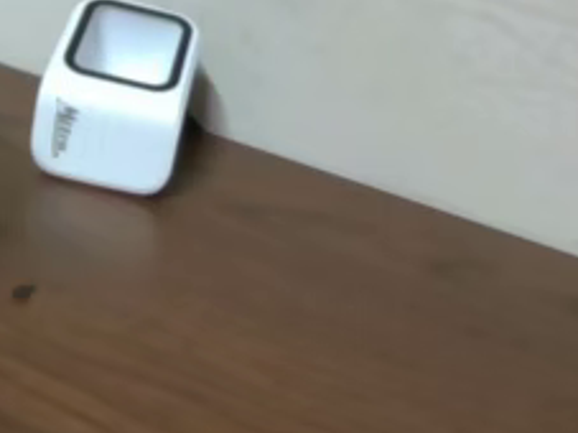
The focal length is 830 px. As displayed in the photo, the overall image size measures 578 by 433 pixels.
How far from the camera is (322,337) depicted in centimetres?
43.2

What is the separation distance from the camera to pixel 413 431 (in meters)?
0.38

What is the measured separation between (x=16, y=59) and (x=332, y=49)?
251 millimetres

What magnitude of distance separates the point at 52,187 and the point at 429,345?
0.791ft

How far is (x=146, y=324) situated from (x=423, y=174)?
275 mm

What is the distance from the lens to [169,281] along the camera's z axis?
44.2 centimetres

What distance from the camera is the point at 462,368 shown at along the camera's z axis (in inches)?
17.27

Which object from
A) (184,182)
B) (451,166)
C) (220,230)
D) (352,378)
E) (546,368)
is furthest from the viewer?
(451,166)

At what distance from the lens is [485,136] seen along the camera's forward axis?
58.3 centimetres

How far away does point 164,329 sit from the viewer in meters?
0.40

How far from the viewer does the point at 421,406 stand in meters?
0.40

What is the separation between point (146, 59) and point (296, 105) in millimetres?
129

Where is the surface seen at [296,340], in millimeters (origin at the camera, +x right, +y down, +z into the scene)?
(4, 64, 424)

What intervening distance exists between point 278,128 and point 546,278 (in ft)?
0.71

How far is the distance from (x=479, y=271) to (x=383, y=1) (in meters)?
0.19

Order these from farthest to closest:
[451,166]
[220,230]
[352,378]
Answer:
1. [451,166]
2. [220,230]
3. [352,378]

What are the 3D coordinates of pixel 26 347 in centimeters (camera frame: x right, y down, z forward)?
(-11.8, 5.9, 36.6)

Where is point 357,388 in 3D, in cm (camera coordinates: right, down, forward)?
(3.3, 8.5, 40.2)

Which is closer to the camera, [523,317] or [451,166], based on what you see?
[523,317]

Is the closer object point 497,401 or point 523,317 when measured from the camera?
point 497,401

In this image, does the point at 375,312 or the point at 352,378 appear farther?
the point at 375,312

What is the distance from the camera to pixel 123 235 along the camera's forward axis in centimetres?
47.1

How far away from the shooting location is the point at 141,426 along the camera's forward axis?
34.2cm
